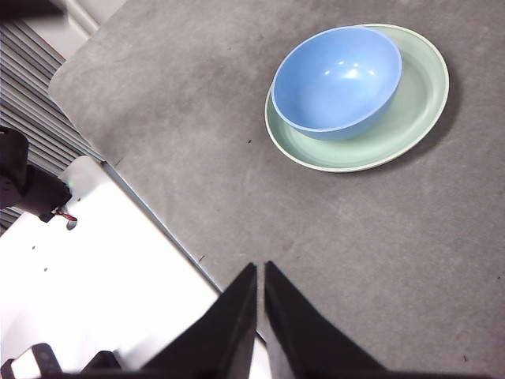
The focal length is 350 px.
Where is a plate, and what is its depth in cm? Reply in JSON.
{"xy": [418, 104], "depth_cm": 38.1}
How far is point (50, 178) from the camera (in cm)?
50.3
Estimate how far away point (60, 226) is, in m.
0.513
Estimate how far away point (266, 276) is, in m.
0.109
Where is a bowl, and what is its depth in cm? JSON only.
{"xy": [334, 86], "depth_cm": 42.5}
